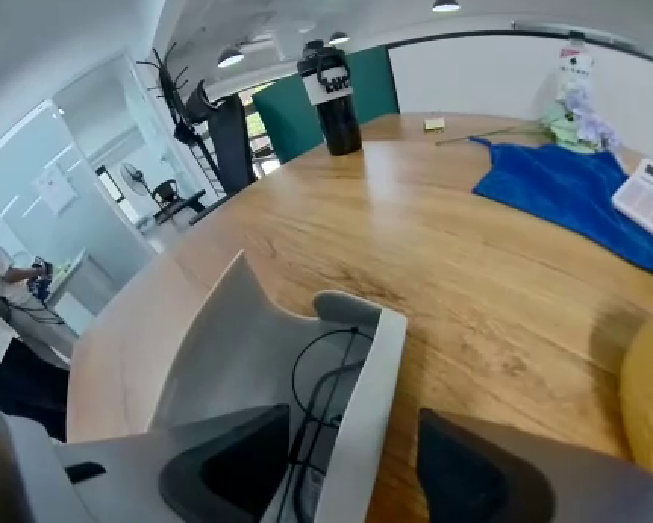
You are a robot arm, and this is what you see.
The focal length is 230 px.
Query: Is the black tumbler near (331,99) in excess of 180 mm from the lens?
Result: yes
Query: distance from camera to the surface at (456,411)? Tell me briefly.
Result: Approximately 85 mm.
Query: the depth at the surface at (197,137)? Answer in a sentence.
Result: That's 1568 mm.
